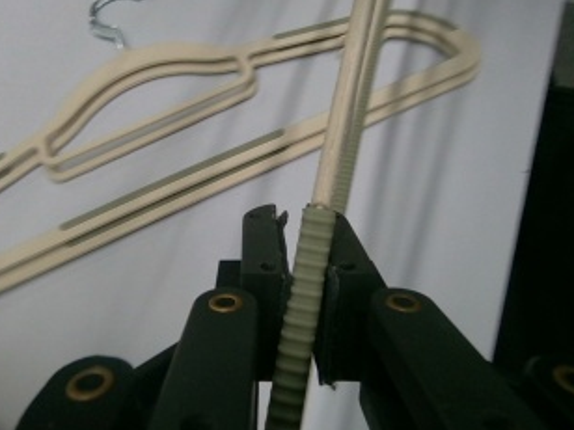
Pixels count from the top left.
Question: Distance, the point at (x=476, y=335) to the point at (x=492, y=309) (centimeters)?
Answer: 1.6 cm

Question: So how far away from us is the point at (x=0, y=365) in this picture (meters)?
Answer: 0.214 m

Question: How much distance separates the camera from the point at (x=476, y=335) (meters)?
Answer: 0.209 m

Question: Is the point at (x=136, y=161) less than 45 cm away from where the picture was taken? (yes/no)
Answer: yes

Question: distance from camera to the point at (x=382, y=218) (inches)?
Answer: 9.3 in

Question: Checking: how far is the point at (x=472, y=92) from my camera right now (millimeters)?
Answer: 263 mm

